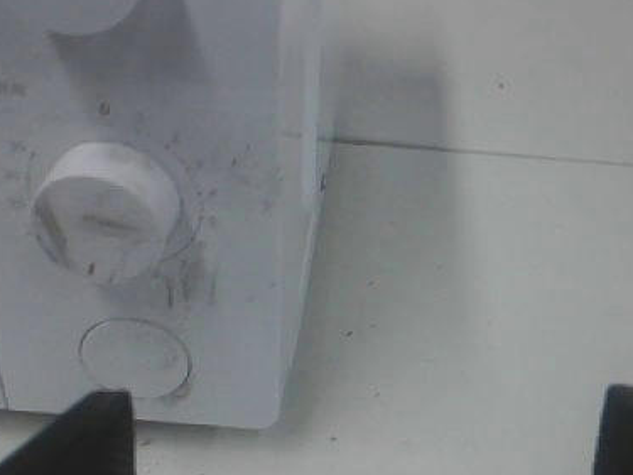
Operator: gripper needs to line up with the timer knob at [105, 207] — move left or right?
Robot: left
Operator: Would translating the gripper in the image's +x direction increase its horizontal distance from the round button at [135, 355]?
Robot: yes
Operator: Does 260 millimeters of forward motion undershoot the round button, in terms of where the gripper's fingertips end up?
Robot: no
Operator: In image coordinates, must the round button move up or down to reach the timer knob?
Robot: up
